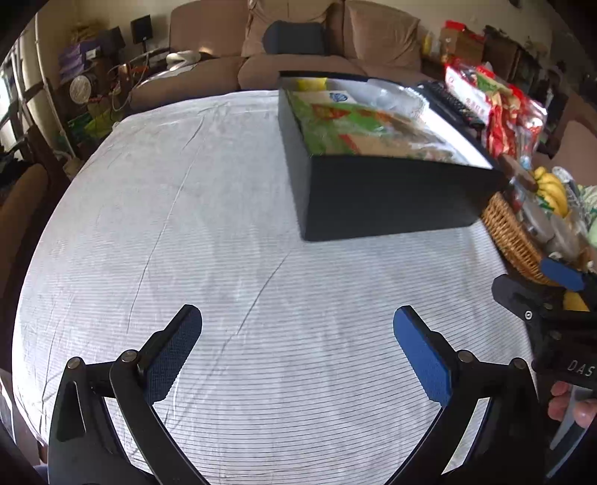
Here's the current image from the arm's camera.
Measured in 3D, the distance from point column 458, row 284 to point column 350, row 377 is 0.181 meters.
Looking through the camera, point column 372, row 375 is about 0.182 meters away.
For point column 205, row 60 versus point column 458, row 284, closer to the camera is point column 458, row 284.
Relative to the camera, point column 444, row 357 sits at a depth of 0.062 meters.
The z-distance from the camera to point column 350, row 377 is 0.182 meters.
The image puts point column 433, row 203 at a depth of 0.238 meters.
